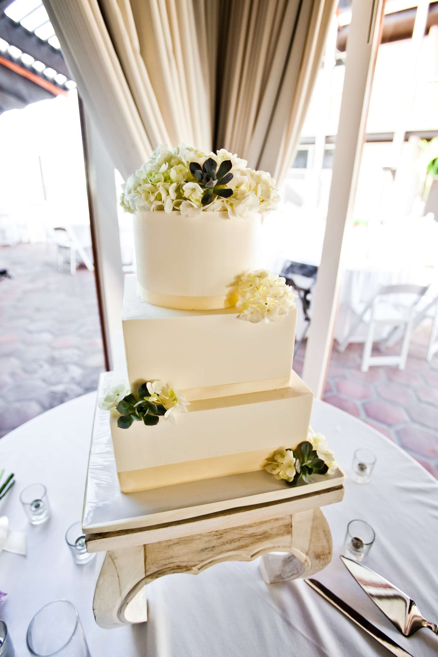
Question: Width across the three-tier wedding cake at (204, 334), please. (in inches) Tell me briefly.
Answer: roughly 10.0 inches

Question: What depth would a depth sensor at the camera report for the white square cake board at (175, 496)? (in inches) Tell me briefly.
Answer: Roughly 27.3 inches from the viewpoint.

Question: Give me the depth of the distressed wooden cake stand at (197, 529). (in inches) Tell me briefly.
Answer: I'd estimate 26.9 inches.

Question: What does the white square cake board at (175, 496) measure lengthwise? (in inches) Tell me briefly.
Answer: Around 15.8 inches, longest side.

Question: please estimate depth for the flower cake topper at (198, 184)
(in inches) Tell me briefly.
Answer: Estimated at 23.6 inches.

